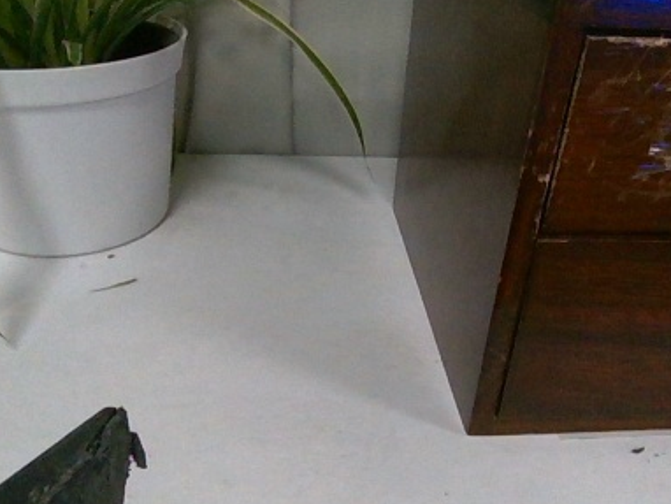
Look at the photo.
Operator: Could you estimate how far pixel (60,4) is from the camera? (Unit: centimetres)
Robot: 42.8 centimetres from the camera.
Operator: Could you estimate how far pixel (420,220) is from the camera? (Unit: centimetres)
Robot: Maybe 45.5 centimetres.
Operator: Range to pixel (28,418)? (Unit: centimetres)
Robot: It's about 33.8 centimetres away.
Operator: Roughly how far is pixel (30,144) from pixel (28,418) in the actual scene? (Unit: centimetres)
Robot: The distance is about 16.6 centimetres.
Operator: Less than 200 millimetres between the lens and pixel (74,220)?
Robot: No.
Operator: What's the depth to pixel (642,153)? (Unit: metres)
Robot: Its depth is about 0.267 metres.
